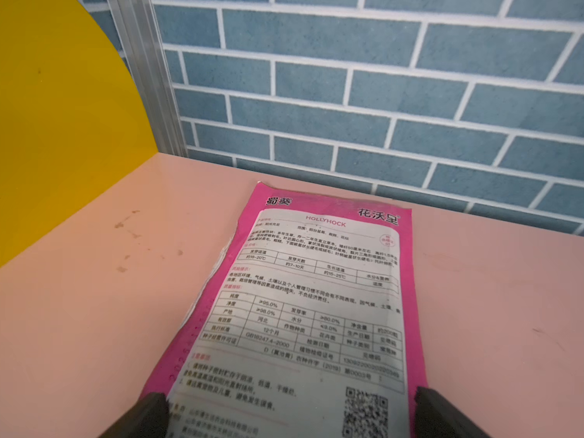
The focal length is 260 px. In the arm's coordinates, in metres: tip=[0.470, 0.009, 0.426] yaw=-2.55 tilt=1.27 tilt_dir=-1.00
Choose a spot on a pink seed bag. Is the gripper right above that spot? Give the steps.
Pink seed bag: pixel (312, 304)
Spot straight below the gripper: (288, 400)
Offset right in the picture ~ 0.013 m
Offset up in the picture ~ 0.042 m
Picture right, in the arm's axes = (cos(yaw), sin(yaw)) = (cos(-2.55), sin(-2.55)) = (-0.830, -0.558)
Picture up, in the arm's axes = (-sin(yaw), cos(yaw)) = (0.558, -0.830)
Move = offset right * picture right + offset up * picture up = 0.013 * (-0.830, -0.558) + 0.042 * (0.558, -0.830) = (0.013, -0.042) m
Target = tip + move = (0.470, 0.009) + (0.013, -0.042) = (0.483, -0.033) m
Length of the move = sqrt(0.013**2 + (-0.042)**2) = 0.044 m
Lined up (within 0.02 m)? 0.044 >= 0.02, so no
